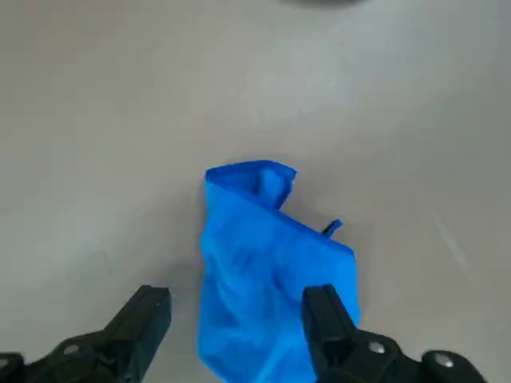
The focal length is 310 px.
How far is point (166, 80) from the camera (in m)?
0.249
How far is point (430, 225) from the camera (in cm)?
27.0
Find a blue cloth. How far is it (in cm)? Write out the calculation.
Pixel: (263, 257)
Opposite edges: (205, 272), (355, 272)
Apparent size = 355 - 205 = 150 px
Physical size ≈ 11.6 cm
Distance from the camera = focal length × physical size / apparent size = 310 × 11.6 / 150 = 24.0 cm
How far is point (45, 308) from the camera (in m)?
0.273
